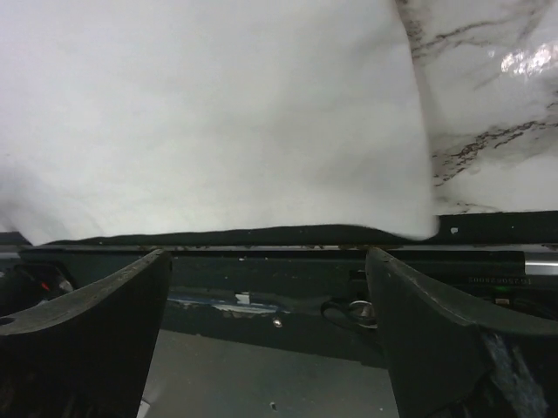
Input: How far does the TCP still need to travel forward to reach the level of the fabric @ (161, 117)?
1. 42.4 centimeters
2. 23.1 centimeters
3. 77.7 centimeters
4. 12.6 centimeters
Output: 4
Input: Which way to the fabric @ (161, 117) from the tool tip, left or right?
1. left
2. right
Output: 1
